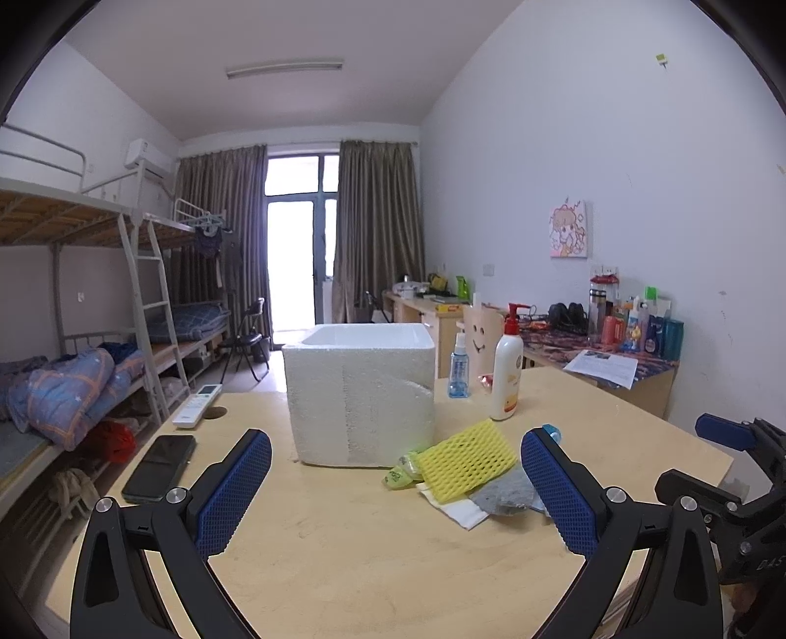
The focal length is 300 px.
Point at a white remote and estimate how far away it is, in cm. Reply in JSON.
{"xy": [192, 411], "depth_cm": 45.0}
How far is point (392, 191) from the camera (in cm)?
351.0
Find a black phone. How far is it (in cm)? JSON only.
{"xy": [165, 460], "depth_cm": 31.1}
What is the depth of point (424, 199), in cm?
350.0
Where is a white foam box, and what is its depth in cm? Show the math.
Position in the image: (358, 382)
Opposite edges: (288, 396), (433, 394)
Size in the image = sqrt((433 - 288)^2 + (396 - 394)^2) = 145 px
True size ≈ 17.1 cm
Distance from the camera = focal length * true size / size in the image = 300 * 17.1 / 145 = 35.4 cm
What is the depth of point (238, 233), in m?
3.174
